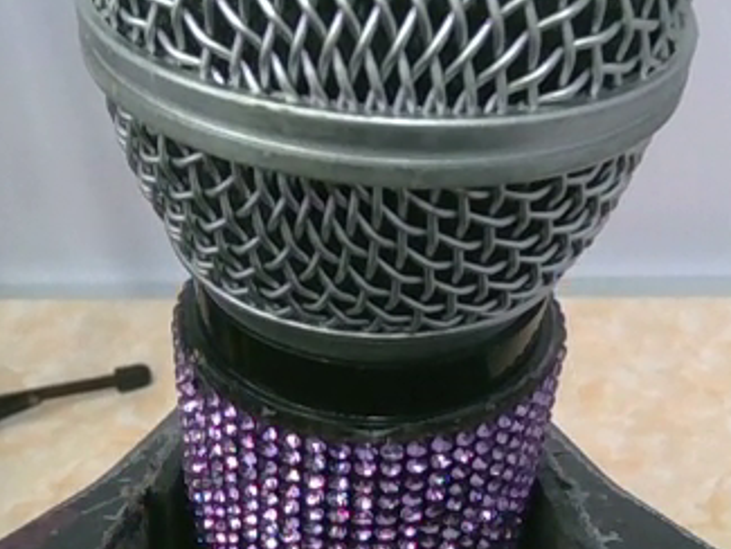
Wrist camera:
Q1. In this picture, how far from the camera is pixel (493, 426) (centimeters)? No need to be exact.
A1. 10 centimeters

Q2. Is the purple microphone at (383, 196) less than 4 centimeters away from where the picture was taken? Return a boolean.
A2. false

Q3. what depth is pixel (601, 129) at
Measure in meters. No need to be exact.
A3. 0.08 meters

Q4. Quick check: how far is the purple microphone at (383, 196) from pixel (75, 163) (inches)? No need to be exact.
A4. 24 inches

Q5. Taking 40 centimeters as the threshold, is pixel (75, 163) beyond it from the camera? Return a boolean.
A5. true

